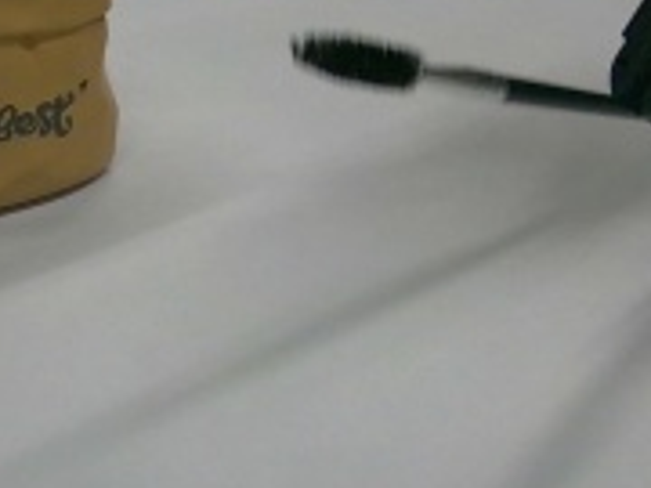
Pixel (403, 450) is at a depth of 18.6 cm.
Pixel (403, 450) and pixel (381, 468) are 0.8 cm apart.
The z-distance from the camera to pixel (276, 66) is 37.4 cm.
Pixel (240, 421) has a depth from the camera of 18.7 cm.
